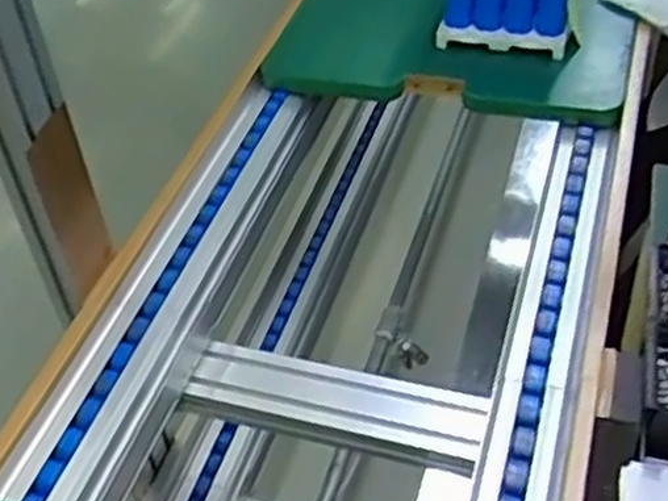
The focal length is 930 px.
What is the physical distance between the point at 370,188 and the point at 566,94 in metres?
0.435

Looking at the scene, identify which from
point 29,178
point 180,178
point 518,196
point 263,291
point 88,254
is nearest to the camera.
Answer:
point 29,178

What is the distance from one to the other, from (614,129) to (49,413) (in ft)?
2.581

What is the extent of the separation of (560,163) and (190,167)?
50.4 cm

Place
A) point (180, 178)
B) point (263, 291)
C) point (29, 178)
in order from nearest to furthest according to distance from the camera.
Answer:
1. point (29, 178)
2. point (180, 178)
3. point (263, 291)

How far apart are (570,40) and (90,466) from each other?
822 millimetres

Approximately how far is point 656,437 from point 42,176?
63.3 cm

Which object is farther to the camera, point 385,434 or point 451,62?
point 451,62

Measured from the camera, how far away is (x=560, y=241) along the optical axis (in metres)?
1.069

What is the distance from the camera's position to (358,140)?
1.405 metres

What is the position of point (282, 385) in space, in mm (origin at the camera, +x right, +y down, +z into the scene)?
(-60, 156, 1079)

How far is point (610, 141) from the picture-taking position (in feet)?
3.955

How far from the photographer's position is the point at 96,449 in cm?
107.3

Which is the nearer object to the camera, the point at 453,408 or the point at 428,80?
the point at 453,408

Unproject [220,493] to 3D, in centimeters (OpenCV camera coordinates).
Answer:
(-16.3, 34.8, 133.7)

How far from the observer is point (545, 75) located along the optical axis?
4.101 ft

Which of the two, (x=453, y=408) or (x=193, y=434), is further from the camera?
(x=193, y=434)

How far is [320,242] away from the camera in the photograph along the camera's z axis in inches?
63.33

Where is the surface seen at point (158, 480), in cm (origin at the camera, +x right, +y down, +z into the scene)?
(-25.3, 33.1, 134.1)

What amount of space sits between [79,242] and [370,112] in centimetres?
51.3

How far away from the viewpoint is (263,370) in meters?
1.098

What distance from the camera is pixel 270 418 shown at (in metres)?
1.067

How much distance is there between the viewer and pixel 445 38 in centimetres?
130.5
